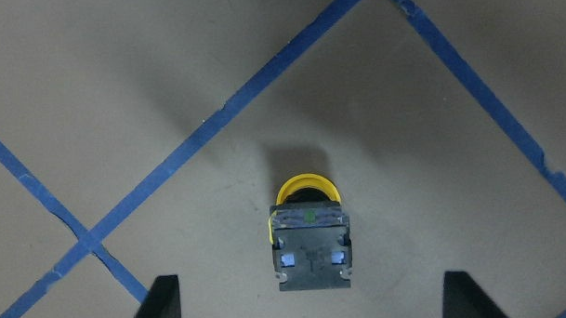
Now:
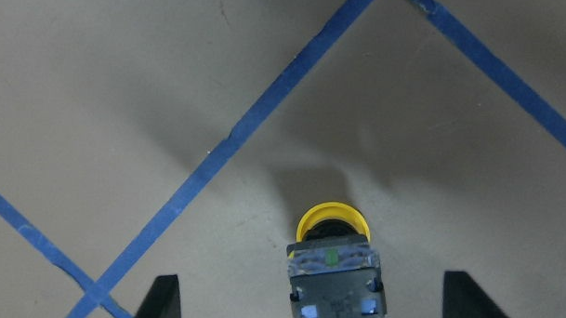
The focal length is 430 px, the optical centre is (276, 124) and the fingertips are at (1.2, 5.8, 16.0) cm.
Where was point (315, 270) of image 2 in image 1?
[295, 225]
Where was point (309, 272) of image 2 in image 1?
[290, 226]
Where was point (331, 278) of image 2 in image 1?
[308, 231]
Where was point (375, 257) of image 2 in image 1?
[346, 218]
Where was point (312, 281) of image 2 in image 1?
[292, 233]
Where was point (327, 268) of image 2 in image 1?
[305, 224]
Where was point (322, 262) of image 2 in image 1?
[301, 220]
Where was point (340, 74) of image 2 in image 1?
[327, 62]
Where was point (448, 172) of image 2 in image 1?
[413, 155]
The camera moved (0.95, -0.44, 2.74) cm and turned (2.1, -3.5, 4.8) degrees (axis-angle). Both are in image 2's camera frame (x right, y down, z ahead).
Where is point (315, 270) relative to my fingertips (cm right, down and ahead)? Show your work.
Match in image 1: (295, 225)
Lens distortion: small
Without the rotation = (295, 225) rotated by (-2.1, 3.5, -4.8) degrees = (331, 239)
Parallax in y = 239 − 270 = -31 px
Pixels from centre = 239 − 124 = 115 px
Depth = (focal length × move down − pixels from centre × move ahead) / parallax = (430 × (-0.44) − 115 × 2.74) / (-31) = (-189.2 − 315.1) / (-31) = -504.3 / (-31) = 16.3 cm
Right of the camera = (x − centre x) × depth / focal length = (315 − 276) × 16.3 / 430 = 1.5 cm
Down from the camera = (y − centre y) × depth / focal length = (270 − 124) × 16.3 / 430 = 5.5 cm
From the fingertips = (right, down, depth) − fingertips = (1.5, 5.5, 16.3) − (1.2, 5.8, 16.0) = (0.3, -0.3, 0.3) cm
Between the fingers? yes
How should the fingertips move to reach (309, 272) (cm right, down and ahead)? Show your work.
Match in image 1: (290, 226)
Lens distortion: small
Without the rotation = (290, 226) rotated by (-2.1, 3.5, -4.8) degrees = (326, 241)
Parallax in y = 241 − 272 = -31 px
Pixels from centre = 241 − 124 = 117 px
Depth = (focal length × move down − pixels from centre × move ahead) / parallax = (430 × (-0.44) − 117 × 2.74) / (-31) = (-189.2 − 320.58) / (-31) = -509.78 / (-31) = 16.4 cm
Right of the camera = (x − centre x) × depth / focal length = (309 − 276) × 16.4 / 430 = 1.3 cm
Down from the camera = (y − centre y) × depth / focal length = (272 − 124) × 16.4 / 430 = 5.6 cm
From the fingertips = (right, down, depth) − fingertips = (1.3, 5.6, 16.4) − (1.2, 5.8, 16.0) = (0.1, -0.2, 0.4) cm
Between the fingers? yes
